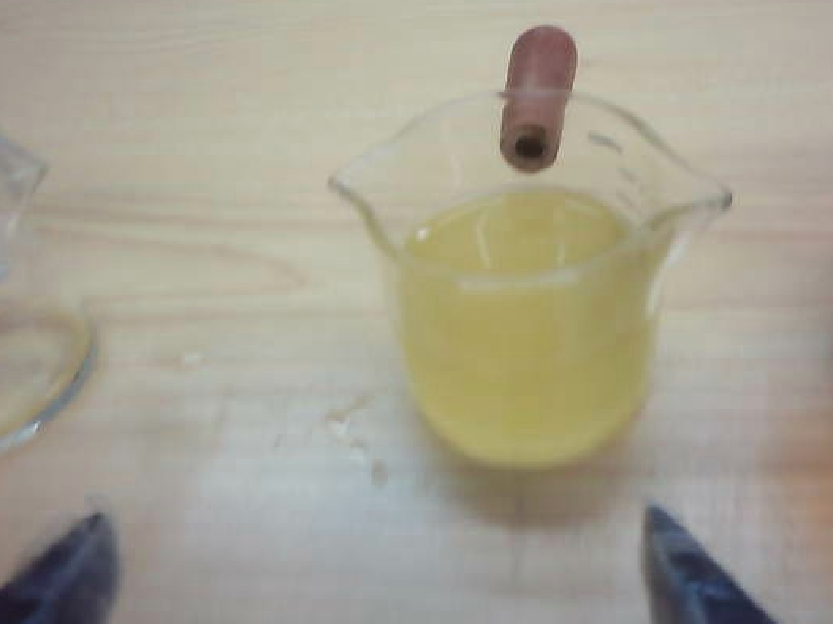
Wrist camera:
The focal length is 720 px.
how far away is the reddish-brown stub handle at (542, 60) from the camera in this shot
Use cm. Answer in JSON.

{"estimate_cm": 18.6}

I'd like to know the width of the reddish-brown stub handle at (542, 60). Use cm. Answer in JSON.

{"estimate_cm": 1.4}

